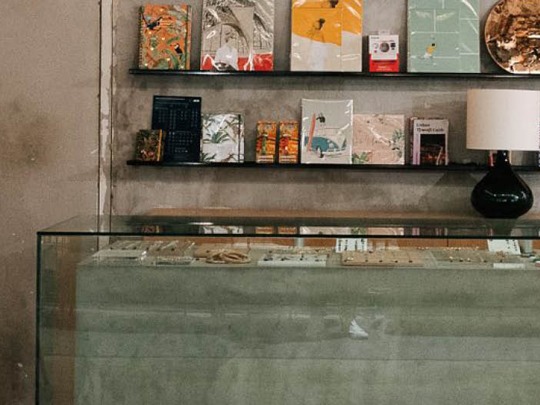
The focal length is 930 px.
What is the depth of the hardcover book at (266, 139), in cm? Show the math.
Endpoints: (267, 121), (265, 164)
True size ≈ 22.8 cm
Size in the image = √((267 - 265)² + (164 - 121)²) = 43 px
Distance from the camera = focal length · true size / size in the image = 930 · 22.8 / 43 = 493.1 cm
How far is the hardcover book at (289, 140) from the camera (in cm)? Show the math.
Endpoints: (288, 121), (288, 164)
True size ≈ 23.0 cm
Size in the image = 164 - 121 = 43 px
Distance from the camera = focal length · true size / size in the image = 930 · 23.0 / 43 = 497.4 cm
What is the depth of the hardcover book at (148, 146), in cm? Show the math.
Endpoints: (148, 129), (149, 164)
True size ≈ 18.3 cm
Size in the image = √((149 - 148)² + (164 - 129)²) = 35 px
Distance from the camera = focal length · true size / size in the image = 930 · 18.3 / 35 = 486.3 cm
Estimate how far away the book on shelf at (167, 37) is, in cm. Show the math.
Endpoints: (164, 4), (164, 71)
True size ≈ 35.6 cm
Size in the image = 71 - 4 = 67 px
Distance from the camera = focal length · true size / size in the image = 930 · 35.6 / 67 = 494.1 cm
